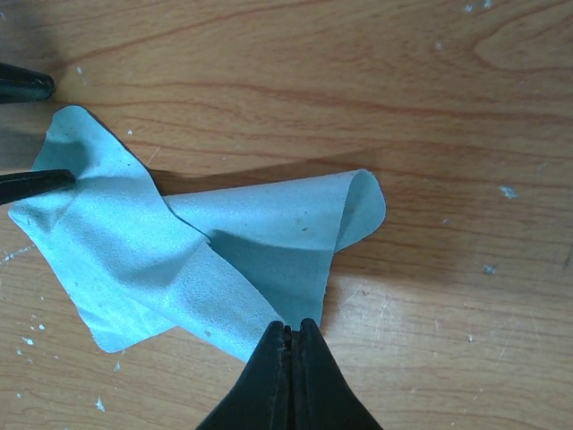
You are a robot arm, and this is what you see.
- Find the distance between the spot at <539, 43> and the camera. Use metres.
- 0.084 m
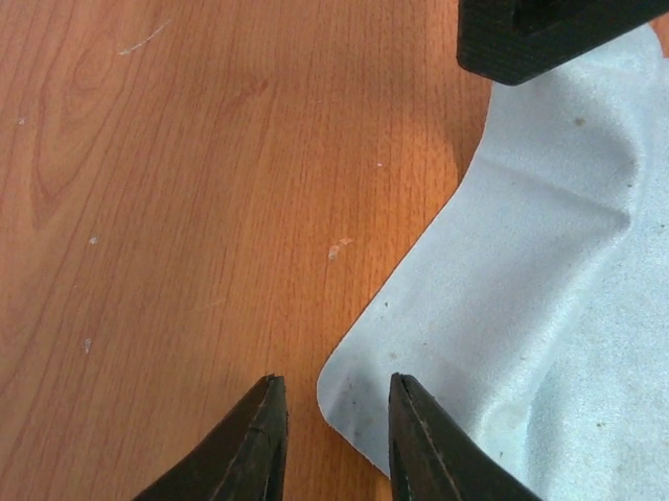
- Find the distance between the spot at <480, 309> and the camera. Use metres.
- 0.111 m
